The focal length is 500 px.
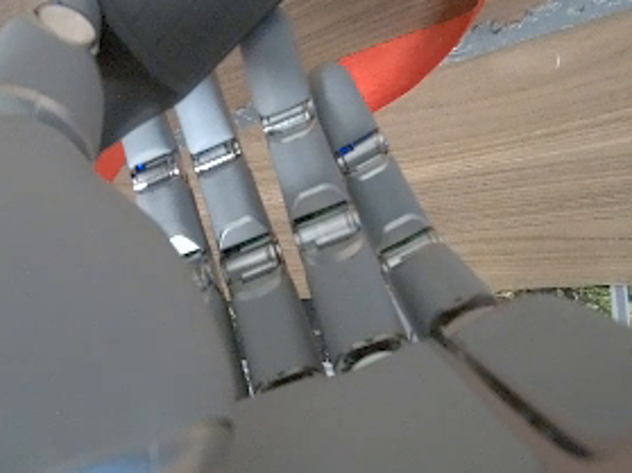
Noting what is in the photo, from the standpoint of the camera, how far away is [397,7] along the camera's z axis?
0.29m

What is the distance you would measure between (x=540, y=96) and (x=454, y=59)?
5.5 cm

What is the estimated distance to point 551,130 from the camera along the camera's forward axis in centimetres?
34.8

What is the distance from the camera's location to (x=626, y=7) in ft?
0.92

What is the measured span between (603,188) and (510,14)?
0.15 metres

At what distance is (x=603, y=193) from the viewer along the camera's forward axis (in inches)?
15.25

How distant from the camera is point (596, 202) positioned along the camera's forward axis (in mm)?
396

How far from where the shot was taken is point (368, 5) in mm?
291

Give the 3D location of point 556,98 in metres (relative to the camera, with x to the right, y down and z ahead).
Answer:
(0.134, -0.073, 0.328)

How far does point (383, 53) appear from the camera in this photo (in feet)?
1.02

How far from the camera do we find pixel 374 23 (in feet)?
0.98

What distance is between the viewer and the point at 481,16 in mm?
291

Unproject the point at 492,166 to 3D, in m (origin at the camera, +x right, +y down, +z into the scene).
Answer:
(0.116, -0.044, 0.379)

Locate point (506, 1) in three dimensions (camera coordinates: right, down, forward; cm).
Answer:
(9.2, -10.9, 28.2)
